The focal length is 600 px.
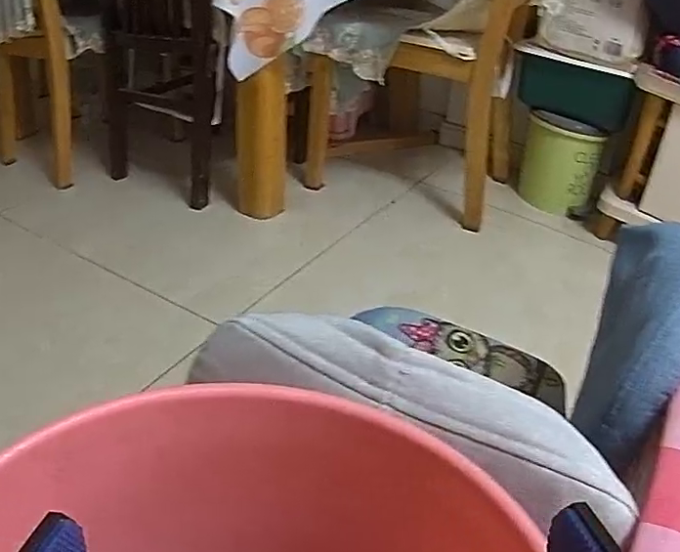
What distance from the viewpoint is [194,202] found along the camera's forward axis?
1.383 m

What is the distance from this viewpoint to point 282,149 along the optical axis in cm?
130.8

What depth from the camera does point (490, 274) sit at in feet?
4.152

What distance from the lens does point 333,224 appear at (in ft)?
4.504

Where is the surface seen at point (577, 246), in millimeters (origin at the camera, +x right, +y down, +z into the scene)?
(589, -84, 1408)

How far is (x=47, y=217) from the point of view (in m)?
1.350

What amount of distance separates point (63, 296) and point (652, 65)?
4.623 feet

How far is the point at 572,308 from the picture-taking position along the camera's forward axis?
1.198 meters

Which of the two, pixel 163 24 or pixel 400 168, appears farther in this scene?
pixel 400 168

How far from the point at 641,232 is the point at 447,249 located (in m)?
0.861

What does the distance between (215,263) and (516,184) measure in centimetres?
89.3

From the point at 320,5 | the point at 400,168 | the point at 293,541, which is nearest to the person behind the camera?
the point at 293,541

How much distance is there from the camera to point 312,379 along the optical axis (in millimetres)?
292

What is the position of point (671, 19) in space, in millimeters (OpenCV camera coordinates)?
(777, -627, 1166)

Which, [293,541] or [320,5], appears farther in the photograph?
[320,5]

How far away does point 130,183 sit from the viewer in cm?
150.2

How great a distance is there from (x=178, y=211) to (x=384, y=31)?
2.068ft
